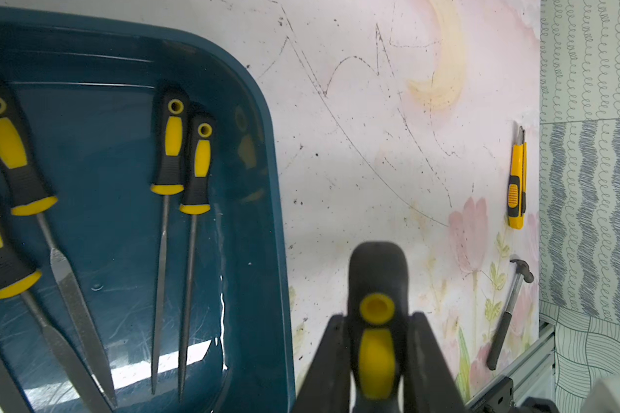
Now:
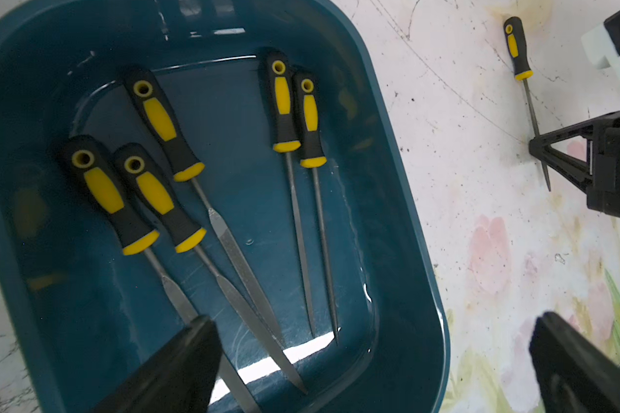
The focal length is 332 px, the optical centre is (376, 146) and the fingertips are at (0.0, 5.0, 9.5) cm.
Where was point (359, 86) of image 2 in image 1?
[259, 139]
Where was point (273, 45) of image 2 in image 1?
[175, 80]
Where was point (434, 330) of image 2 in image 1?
[280, 394]
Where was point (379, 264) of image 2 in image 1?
[243, 319]
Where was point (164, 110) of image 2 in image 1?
[16, 133]
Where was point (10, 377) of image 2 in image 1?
out of view
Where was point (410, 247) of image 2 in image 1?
[274, 307]
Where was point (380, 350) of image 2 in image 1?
[223, 412]
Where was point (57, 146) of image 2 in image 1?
out of view
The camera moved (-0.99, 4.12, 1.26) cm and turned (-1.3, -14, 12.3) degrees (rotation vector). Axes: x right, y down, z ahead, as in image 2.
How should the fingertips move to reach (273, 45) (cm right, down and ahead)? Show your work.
In image 1: (175, 80)
Lens distortion: small
With the camera's turn undone = (175, 80) rotated by (1.3, 14, -12.3) degrees = (264, 111)
Parallax in y = 111 - 45 = 66 px
Pixels from centre = 111 - 146 = -35 px
Depth = (focal length · move down - pixels from centre · move ahead) / parallax = (332 · 4.12 - (-35) · 1.26) / 66 = (1367.84 - (-44.1)) / 66 = 1411.94 / 66 = 21.4 cm
Right of the camera ≈ -6.6 cm
Down from the camera ≈ -6.1 cm
Offset = (right, down, depth) - fingertips = (-6.6, -6.1, 21.4) - (0.0, 5.0, 9.5) = (-6.6, -11.1, 11.9) cm
Between the fingers? no
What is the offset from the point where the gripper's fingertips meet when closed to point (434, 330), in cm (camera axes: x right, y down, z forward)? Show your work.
In image 1: (280, 394)
Lens distortion: small, but non-square pixels can throw off triangulation
Depth ≈ 19.7 cm
Right of the camera ≈ 3.5 cm
Down from the camera ≈ 10.3 cm
Offset = (right, down, depth) - fingertips = (3.5, 10.3, 19.7) - (0.0, 5.0, 9.5) = (3.5, 5.3, 10.2) cm
Between the fingers? no
